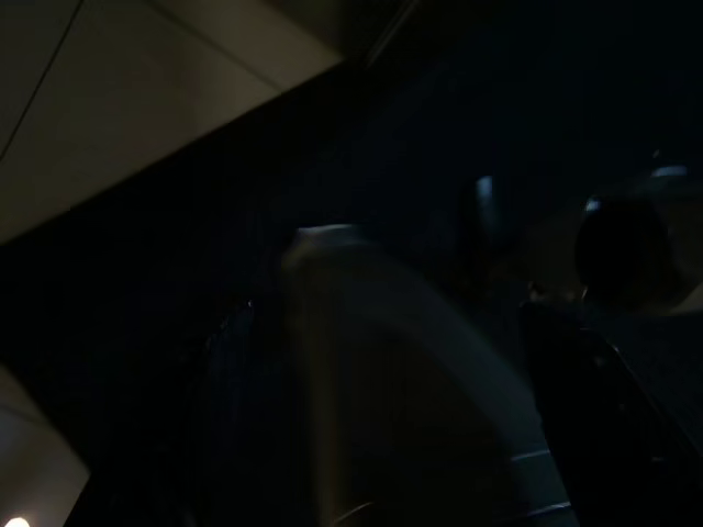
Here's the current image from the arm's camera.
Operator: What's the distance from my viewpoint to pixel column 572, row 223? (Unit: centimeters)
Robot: 33.9cm.
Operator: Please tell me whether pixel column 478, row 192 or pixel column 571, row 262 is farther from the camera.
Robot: Pixel column 478, row 192.
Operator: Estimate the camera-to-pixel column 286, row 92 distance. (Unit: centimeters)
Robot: 56.6cm.
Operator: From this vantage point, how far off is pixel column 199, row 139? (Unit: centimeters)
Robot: 57.2cm.
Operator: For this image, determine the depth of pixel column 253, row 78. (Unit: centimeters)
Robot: 56.5cm.
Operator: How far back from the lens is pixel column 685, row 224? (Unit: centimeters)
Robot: 24.7cm.
